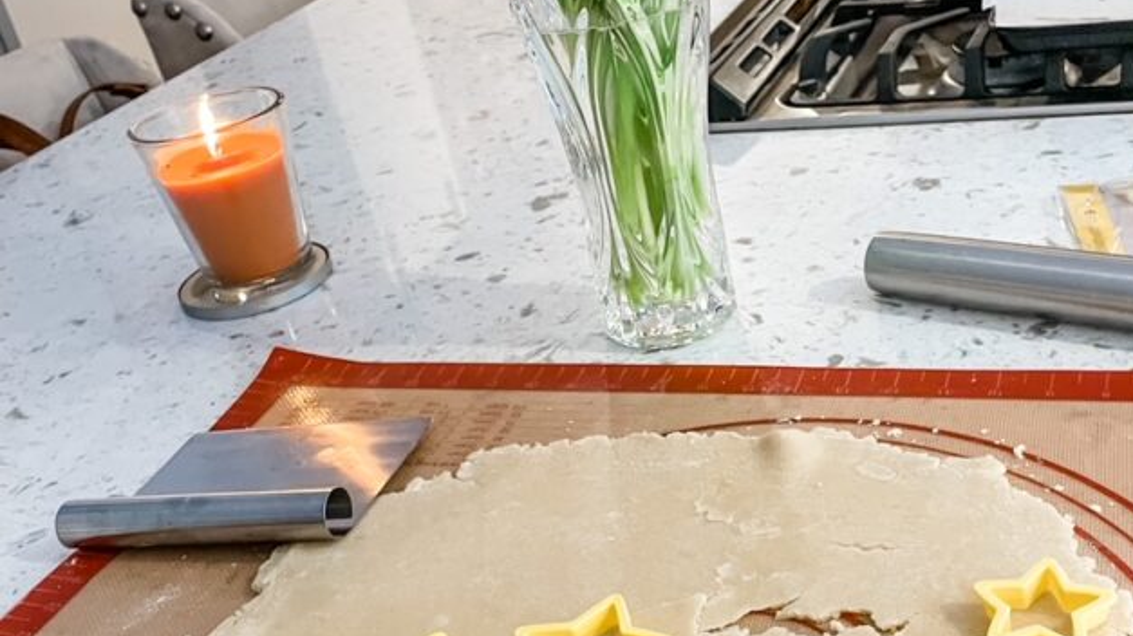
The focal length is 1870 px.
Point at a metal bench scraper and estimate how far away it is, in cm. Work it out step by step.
Position in the image: (252, 488)
Opposite edges: (60, 532), (418, 443)
Apparent size = sqrt((418 - 60)^2 + (532 - 443)^2) = 369 px
Actual size: about 16.0 cm
Distance from the camera = focal length * actual size / apparent size = 1870 * 16.0 / 369 = 81.1 cm
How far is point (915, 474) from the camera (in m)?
0.767
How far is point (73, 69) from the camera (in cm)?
171.1
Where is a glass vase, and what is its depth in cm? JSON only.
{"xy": [631, 105], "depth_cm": 83.9}
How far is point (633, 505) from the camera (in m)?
0.781
